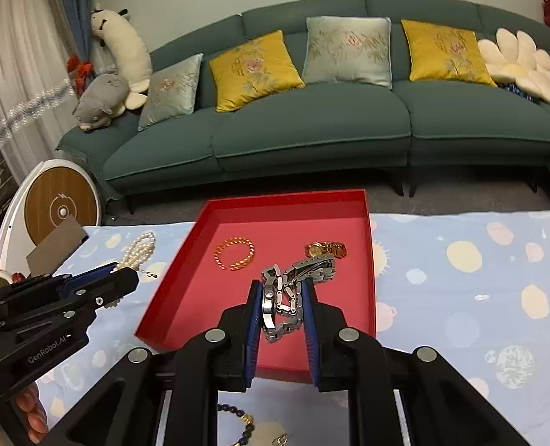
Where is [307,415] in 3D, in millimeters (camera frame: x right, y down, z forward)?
(27, 171, 179)

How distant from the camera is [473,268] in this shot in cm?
23.8

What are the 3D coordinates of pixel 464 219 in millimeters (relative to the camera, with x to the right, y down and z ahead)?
(270, -4, 296)

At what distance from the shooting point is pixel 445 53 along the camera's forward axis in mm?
751

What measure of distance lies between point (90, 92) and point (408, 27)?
5.502ft

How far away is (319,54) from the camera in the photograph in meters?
0.983

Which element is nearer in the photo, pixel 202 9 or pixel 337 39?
pixel 337 39

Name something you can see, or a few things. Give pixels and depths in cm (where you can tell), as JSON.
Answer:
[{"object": "gold watch", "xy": [324, 248]}, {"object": "dark bead bracelet", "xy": [238, 429]}, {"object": "necklace", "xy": [141, 249]}, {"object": "gold bracelet", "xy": [235, 253]}, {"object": "red tray", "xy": [180, 273], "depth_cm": 31.9}, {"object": "cloth", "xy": [490, 302], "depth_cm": 19.9}]

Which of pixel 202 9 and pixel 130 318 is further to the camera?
pixel 202 9

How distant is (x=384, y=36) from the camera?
0.860 metres

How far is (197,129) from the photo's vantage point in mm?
982

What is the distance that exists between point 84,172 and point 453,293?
59.00 inches

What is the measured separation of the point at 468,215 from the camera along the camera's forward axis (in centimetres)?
30.0

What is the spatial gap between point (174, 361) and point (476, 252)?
0.341 meters

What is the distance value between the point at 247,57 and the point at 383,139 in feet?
2.589

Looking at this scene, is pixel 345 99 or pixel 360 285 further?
pixel 345 99

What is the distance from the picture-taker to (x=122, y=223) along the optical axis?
124.1 cm

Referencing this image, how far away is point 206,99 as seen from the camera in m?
1.248
